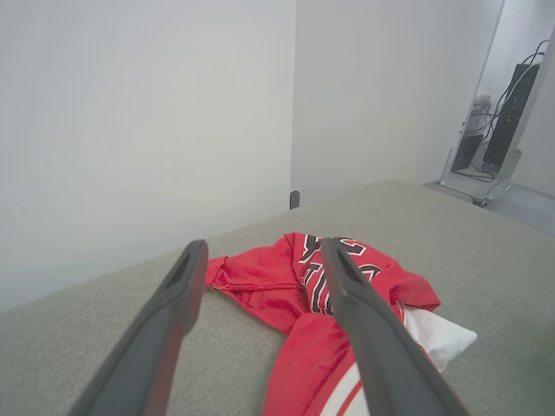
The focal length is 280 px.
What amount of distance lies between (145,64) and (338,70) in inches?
17.72

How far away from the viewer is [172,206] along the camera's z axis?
1.952ft

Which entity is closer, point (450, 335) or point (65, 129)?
point (450, 335)

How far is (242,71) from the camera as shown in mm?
557

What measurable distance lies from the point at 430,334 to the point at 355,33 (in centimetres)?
67.5

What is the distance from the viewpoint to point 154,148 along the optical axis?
20.71 inches

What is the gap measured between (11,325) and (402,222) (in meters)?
0.567

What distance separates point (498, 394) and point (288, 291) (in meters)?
0.217

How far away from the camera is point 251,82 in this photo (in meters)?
0.578

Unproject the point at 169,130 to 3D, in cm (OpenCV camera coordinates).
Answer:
(-20.5, -14.6, 52.8)

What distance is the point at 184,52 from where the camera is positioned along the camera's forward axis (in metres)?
0.483

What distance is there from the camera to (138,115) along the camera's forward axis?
48.7 cm

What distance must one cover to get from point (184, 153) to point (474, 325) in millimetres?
529

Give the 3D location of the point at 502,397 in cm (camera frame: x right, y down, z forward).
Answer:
(20.4, 17.3, 25.8)

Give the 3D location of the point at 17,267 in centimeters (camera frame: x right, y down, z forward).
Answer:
(-43.0, 9.9, 44.7)

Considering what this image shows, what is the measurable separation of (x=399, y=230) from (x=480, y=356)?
0.221m

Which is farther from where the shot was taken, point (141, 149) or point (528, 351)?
point (141, 149)

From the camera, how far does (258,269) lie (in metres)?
0.368

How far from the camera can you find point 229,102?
1.866 feet

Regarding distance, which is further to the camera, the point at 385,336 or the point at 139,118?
the point at 139,118

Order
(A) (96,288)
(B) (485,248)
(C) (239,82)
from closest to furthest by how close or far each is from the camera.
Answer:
(A) (96,288) → (B) (485,248) → (C) (239,82)

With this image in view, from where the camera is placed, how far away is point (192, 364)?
26.9 centimetres

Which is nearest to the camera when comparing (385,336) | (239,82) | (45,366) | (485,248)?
(385,336)
